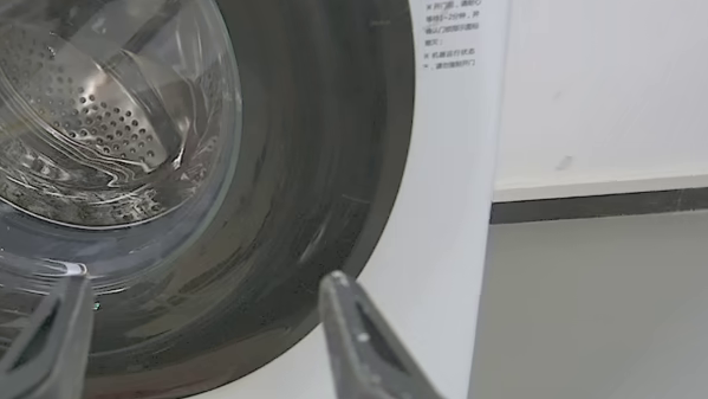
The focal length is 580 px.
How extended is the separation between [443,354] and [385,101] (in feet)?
0.754

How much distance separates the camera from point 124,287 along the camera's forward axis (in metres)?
0.439

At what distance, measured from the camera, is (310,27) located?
344mm

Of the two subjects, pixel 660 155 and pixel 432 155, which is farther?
pixel 660 155

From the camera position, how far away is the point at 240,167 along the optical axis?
0.394 m

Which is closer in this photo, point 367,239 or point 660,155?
point 367,239

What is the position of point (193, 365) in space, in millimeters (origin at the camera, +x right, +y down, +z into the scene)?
(-124, 130, 443)

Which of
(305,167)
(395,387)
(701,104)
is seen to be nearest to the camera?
(395,387)

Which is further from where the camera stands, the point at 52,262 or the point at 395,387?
the point at 52,262

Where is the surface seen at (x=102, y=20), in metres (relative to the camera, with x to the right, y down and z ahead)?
(-0.175, -0.129, 0.399)

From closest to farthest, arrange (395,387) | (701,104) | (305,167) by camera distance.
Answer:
(395,387) < (305,167) < (701,104)

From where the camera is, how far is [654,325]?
35.69 inches

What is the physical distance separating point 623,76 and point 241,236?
812 millimetres

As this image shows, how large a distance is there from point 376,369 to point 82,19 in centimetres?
39.7

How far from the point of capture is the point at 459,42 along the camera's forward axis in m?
0.373

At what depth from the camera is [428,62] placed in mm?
375

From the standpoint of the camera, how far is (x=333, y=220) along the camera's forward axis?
39.4cm

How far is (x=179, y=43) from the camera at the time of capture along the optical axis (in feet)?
1.317

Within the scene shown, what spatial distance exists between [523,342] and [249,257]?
574 mm

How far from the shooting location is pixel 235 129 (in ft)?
1.269

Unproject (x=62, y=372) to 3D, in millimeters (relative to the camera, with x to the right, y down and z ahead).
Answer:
(-46, 27, 84)

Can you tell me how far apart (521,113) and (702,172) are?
32.2cm

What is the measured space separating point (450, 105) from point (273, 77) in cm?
11.0
